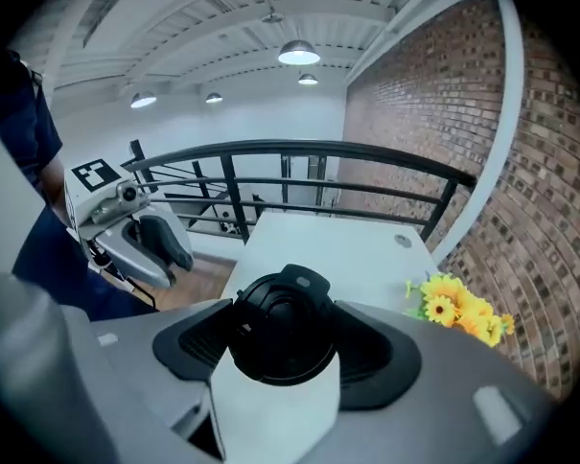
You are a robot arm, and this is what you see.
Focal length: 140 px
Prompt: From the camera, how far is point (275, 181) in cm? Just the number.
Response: 79.2

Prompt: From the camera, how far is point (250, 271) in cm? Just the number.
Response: 34.7

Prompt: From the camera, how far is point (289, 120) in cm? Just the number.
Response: 411.7

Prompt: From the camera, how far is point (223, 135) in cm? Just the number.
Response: 444.5

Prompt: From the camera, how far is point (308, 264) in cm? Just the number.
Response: 36.5

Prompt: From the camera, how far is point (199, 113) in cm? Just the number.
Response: 377.6

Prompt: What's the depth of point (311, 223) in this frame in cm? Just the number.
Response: 48.1

